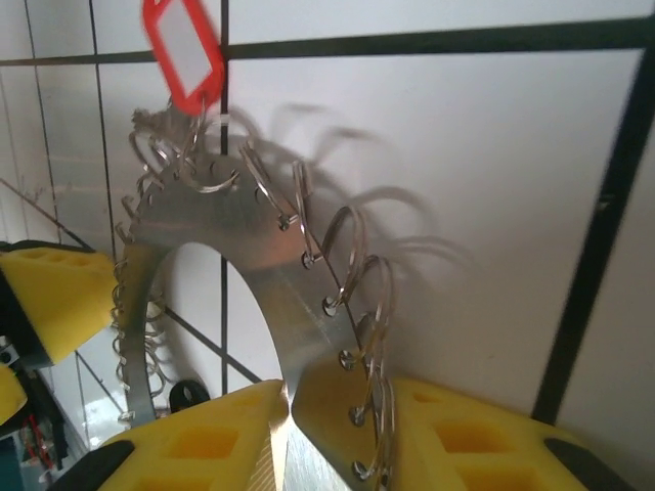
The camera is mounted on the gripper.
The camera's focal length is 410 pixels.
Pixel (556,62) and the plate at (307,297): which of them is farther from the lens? The plate at (307,297)
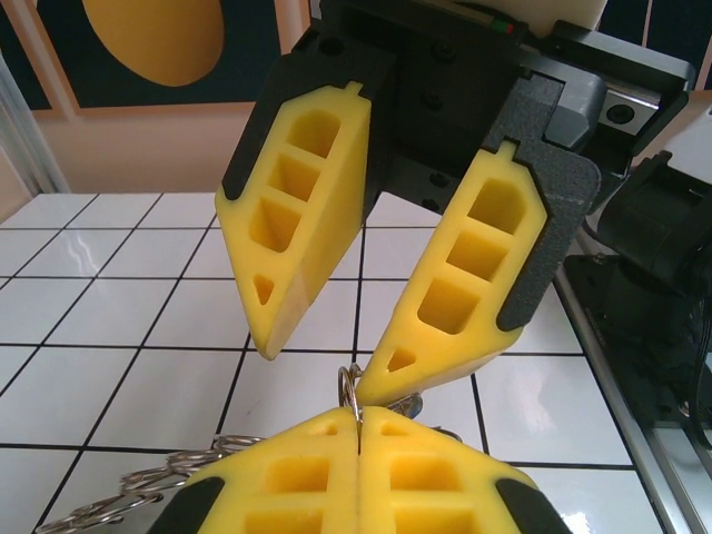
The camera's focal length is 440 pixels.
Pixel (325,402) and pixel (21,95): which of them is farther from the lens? Pixel (21,95)
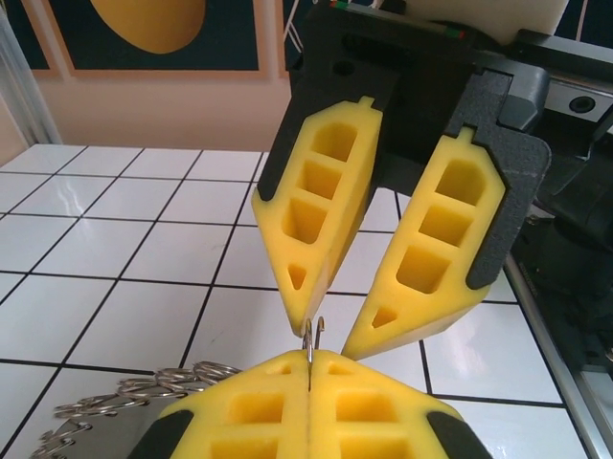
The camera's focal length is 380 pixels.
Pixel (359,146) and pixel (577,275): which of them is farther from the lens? Pixel (577,275)
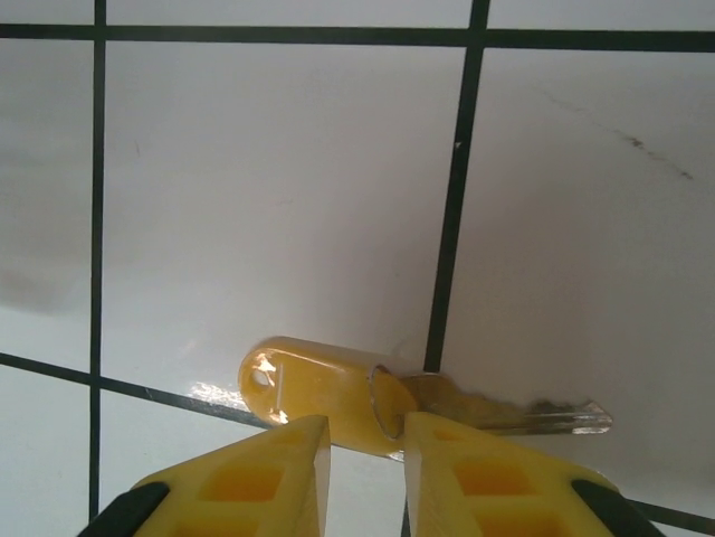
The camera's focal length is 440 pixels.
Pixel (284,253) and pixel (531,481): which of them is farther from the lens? Pixel (284,253)
